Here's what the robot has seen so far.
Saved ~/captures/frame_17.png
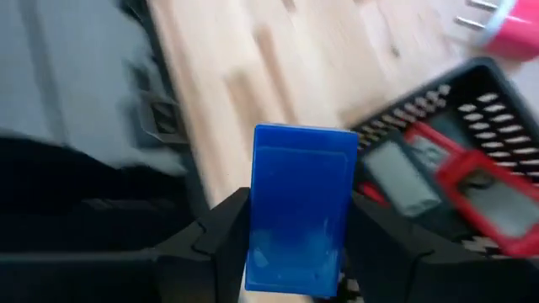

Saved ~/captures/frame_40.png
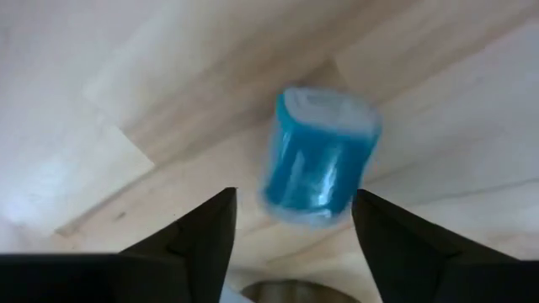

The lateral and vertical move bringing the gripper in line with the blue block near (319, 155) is 0.4 centimeters right and 2.6 centimeters up.
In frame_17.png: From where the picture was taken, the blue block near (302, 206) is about 9.3 centimeters away.
